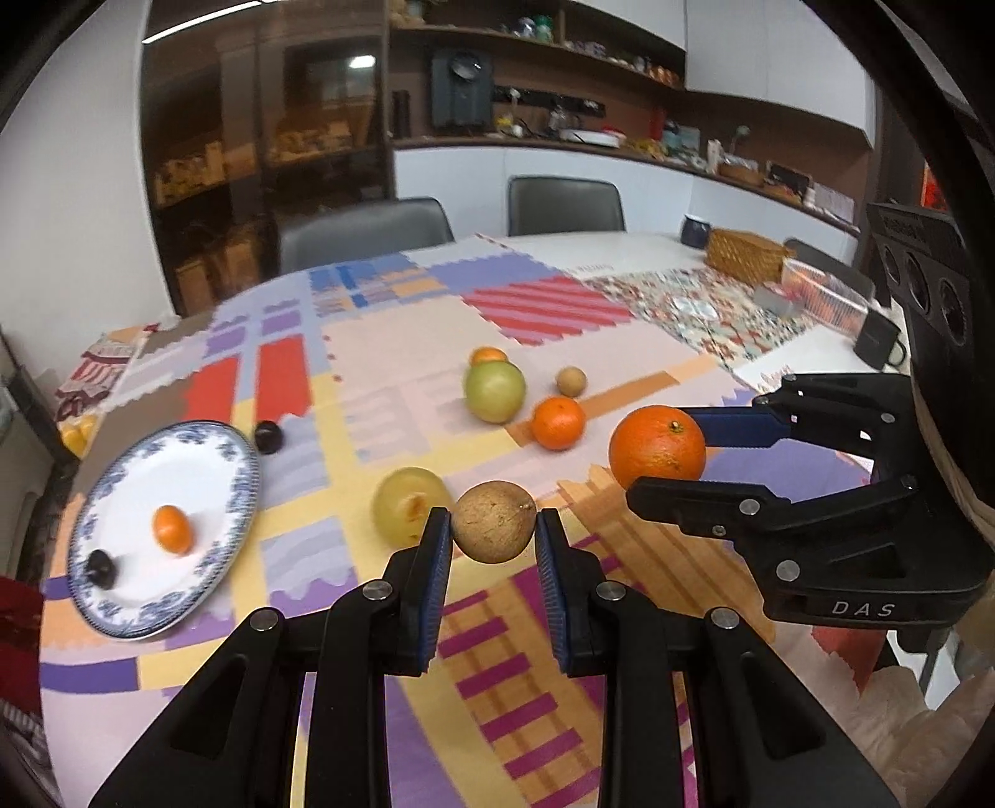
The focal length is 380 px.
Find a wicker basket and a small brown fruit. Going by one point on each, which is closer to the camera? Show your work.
Wicker basket: pixel (747, 257), depth ≈ 63.5 cm
Small brown fruit: pixel (495, 514), depth ≈ 11.1 cm
Compare the depths: 11.1 < 63.5
Closer to the camera: small brown fruit
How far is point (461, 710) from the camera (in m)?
0.146
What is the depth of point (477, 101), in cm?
117.9
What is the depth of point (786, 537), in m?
0.086
